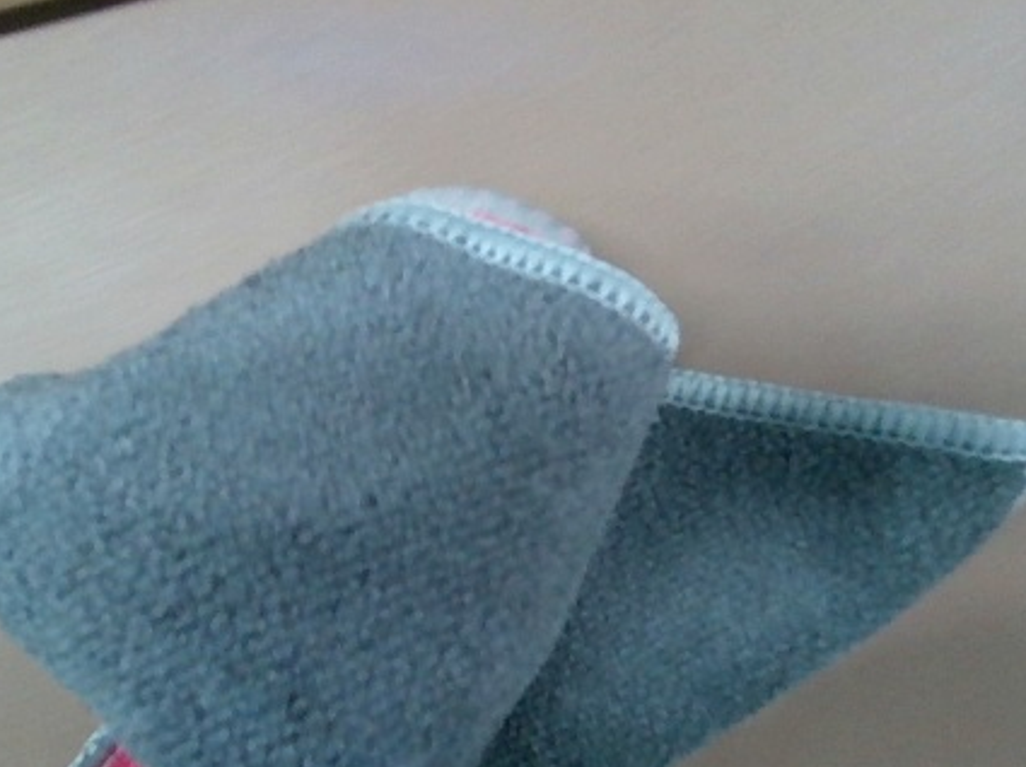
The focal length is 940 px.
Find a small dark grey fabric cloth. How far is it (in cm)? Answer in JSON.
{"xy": [298, 531], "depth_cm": 11.7}
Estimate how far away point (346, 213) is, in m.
0.149
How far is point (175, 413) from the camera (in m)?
0.123
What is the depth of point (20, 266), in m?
0.150
